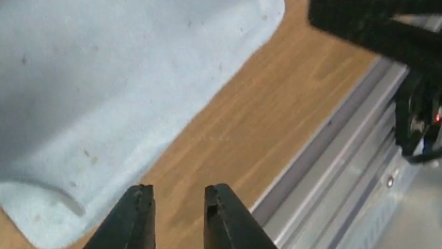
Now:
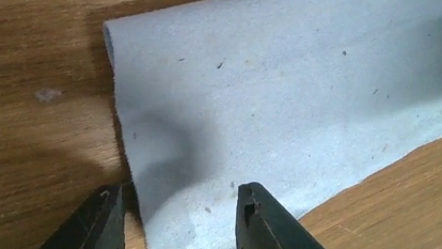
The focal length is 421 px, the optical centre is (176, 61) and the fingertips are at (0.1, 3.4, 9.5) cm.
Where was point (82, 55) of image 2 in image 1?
out of view
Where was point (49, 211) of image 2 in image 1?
out of view
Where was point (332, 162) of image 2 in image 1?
[175, 97]
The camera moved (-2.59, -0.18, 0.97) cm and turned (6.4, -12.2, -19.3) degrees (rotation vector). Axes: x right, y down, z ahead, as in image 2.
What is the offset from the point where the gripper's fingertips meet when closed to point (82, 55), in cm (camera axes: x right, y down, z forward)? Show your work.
Match in image 1: out of view, so can't triangulate
Estimated depth ≈ 8.3 cm
Right of the camera = (x − centre x) × depth ÷ focal length = (82 − 176) × 8.3 ÷ 421 = -1.9 cm
Down from the camera = (y − centre y) × depth ÷ focal length = (55 − 61) × 8.3 ÷ 421 = -0.1 cm
From the fingertips = (right, down, depth) − fingertips = (-1.9, -0.1, 8.3) − (0.1, 3.4, 9.5) = (-2.0, -3.5, -1.2) cm
Between the fingers? no
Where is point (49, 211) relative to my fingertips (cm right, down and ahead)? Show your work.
Match in image 1: out of view, so can't triangulate
Estimated depth ≈ 9.0 cm
Right of the camera = (x − centre x) × depth ÷ focal length = (49 − 176) × 9.0 ÷ 421 = -2.7 cm
Down from the camera = (y − centre y) × depth ÷ focal length = (211 − 61) × 9.0 ÷ 421 = 3.2 cm
From the fingertips = (right, down, depth) − fingertips = (-2.7, 3.2, 9.0) − (0.1, 3.4, 9.5) = (-2.8, -0.2, -0.5) cm
Between the fingers? maybe
